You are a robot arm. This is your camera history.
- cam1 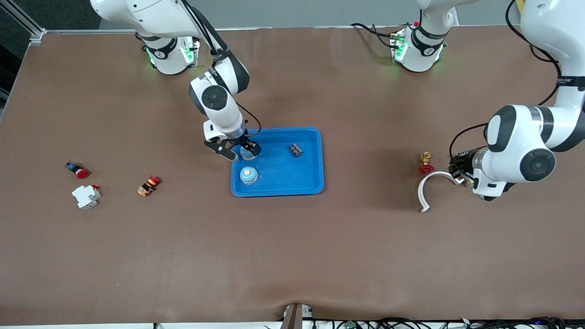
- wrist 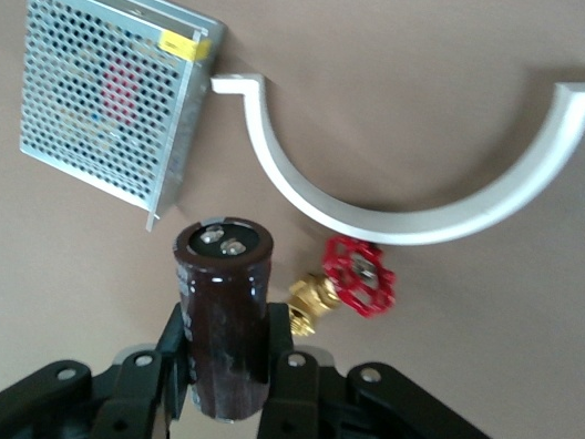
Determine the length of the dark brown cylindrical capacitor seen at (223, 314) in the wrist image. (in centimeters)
about 6.4 centimetres
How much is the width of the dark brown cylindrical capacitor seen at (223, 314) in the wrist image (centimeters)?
about 2.6 centimetres
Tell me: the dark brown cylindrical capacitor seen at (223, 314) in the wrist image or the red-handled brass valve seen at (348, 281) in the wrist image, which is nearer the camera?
the dark brown cylindrical capacitor
